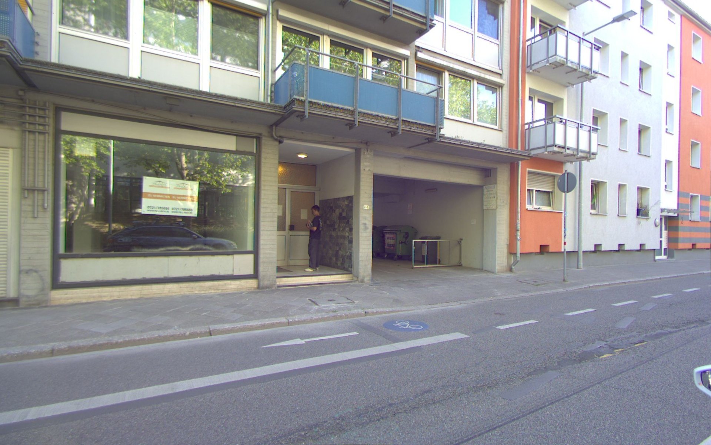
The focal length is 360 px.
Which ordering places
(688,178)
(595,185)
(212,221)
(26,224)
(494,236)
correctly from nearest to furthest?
(26,224) < (494,236) < (212,221) < (595,185) < (688,178)

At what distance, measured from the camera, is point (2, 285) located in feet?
20.0

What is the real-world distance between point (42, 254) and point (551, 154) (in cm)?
1406

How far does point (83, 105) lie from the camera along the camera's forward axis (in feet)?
21.8

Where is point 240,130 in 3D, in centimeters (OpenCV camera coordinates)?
(-260, -200, 804)

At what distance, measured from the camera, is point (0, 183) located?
6063mm

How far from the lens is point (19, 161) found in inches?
240

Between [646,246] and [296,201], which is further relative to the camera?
[646,246]

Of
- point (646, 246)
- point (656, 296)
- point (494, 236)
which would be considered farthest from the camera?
point (646, 246)

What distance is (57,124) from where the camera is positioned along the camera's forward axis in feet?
21.1

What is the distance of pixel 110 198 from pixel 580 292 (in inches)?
777

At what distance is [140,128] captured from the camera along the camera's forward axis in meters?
7.06

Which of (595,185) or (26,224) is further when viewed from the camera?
(595,185)

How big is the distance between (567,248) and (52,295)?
15671mm

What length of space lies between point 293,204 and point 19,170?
6.26 meters

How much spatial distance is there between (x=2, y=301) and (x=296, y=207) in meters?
6.80

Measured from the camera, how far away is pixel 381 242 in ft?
54.9

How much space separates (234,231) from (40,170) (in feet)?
14.0

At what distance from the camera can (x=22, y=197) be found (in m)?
6.13

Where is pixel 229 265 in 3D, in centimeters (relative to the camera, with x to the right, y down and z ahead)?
(-281, 85, 795)

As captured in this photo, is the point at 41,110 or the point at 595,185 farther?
the point at 595,185

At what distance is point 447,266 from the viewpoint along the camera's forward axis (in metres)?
12.5

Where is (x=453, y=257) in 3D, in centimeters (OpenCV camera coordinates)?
(364, 118, 1390)
